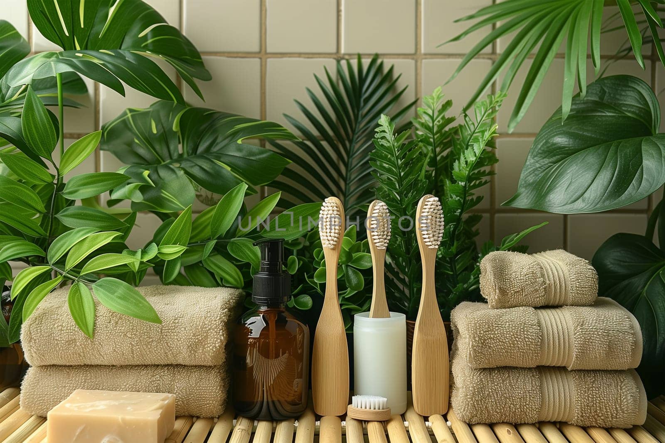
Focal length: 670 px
Of the two, the monstera leaf at <195, 155> and the amber glass bottle at <271, 346>, the farther is the monstera leaf.
The black pump dispenser at <271, 275> is roughly 0.031 m across.
The longest visible dimension of the black pump dispenser at <271, 275> is 0.057 m.
The depth of the bamboo toothbrush at <429, 320> is 0.591 m.
Width-wise, the frosted glass cup at <381, 358> comes in at 0.045 m.
The width of the amber glass bottle at <271, 346> is 0.064 m.
